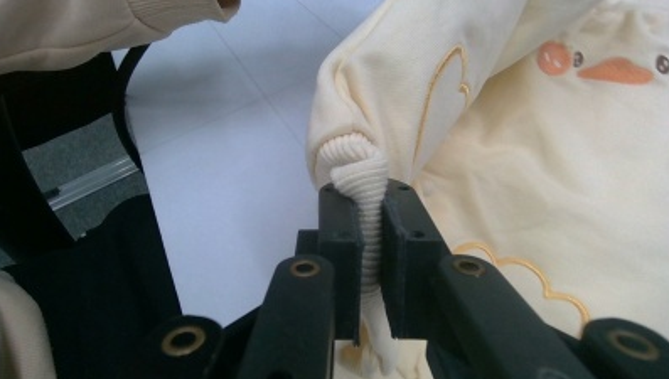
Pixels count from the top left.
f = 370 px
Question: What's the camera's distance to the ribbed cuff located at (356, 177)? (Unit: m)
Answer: I'd say 0.097 m.

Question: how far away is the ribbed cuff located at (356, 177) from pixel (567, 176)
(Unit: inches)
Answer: Around 6.2 in.

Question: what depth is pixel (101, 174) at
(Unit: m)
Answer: Looks like 1.207 m.

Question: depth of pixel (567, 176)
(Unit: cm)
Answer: 20.0 cm.

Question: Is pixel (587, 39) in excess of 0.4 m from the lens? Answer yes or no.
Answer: no

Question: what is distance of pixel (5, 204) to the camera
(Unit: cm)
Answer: Depth: 36.3 cm.

